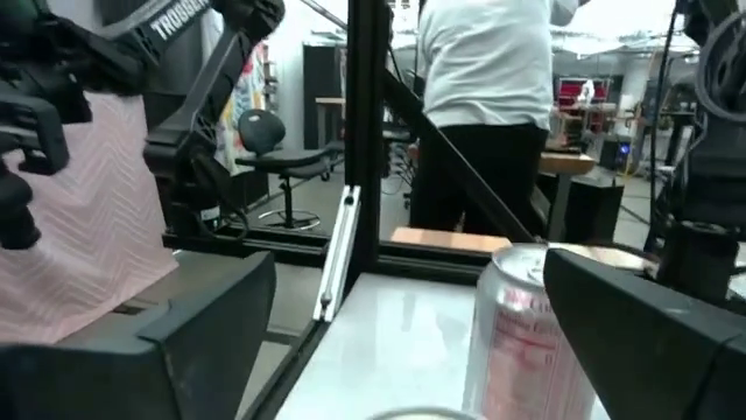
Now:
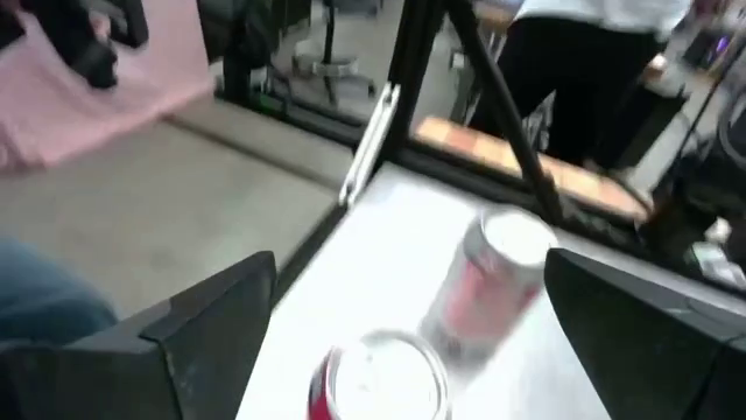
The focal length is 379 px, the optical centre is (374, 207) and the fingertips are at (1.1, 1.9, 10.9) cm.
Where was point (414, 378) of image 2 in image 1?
out of view
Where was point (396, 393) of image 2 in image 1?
out of view
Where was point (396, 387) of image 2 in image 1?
out of view
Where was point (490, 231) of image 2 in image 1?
[506, 267]
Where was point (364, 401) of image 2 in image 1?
out of view
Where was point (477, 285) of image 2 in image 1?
[519, 350]
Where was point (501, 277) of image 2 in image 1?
[546, 321]
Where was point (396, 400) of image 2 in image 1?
out of view
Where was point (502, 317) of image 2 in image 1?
[559, 389]
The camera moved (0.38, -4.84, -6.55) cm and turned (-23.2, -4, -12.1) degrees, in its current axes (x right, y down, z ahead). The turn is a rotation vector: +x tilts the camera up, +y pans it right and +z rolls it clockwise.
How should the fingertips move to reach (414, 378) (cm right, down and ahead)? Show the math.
In image 1: out of view, so can't triangulate
Estimated depth ~ 16.8 cm
Right of the camera = (x - centre x) * depth / focal length = (414 - 374) * 16.8 / 379 = 1.8 cm
Down from the camera = (y - centre y) * depth / focal length = (378 - 207) * 16.8 / 379 = 7.6 cm
From the fingertips = (right, down, depth) - fingertips = (1.8, 7.6, 16.8) - (1.1, 1.9, 10.9) = (0.7, 5.7, 5.9) cm
Between the fingers? no
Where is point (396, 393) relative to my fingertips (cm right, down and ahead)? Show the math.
In image 1: out of view, so can't triangulate
Estimated depth ~ 16.3 cm
Right of the camera = (x - centre x) * depth / focal length = (396 - 374) * 16.3 / 379 = 0.9 cm
Down from the camera = (y - centre y) * depth / focal length = (393 - 207) * 16.3 / 379 = 8.0 cm
From the fingertips = (right, down, depth) - fingertips = (0.9, 8.0, 16.3) - (1.1, 1.9, 10.9) = (-0.2, 6.1, 5.4) cm
Between the fingers? no
